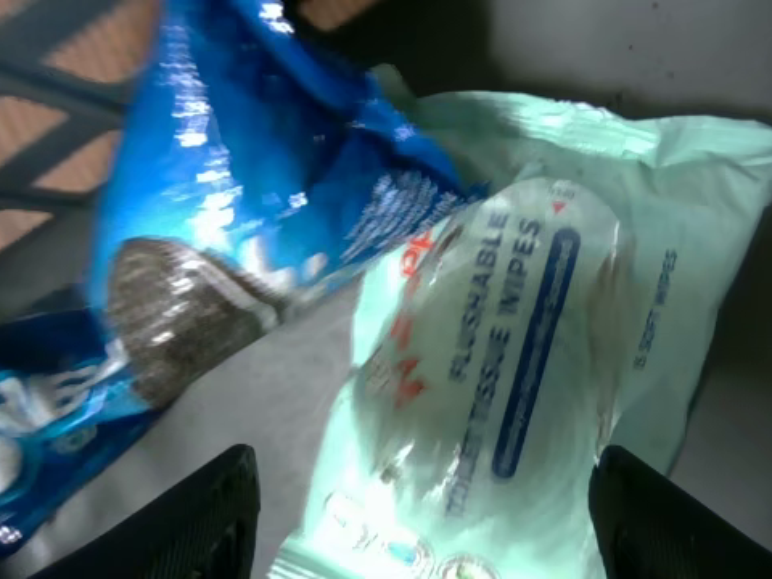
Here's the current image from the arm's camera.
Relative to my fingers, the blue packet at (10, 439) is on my left.
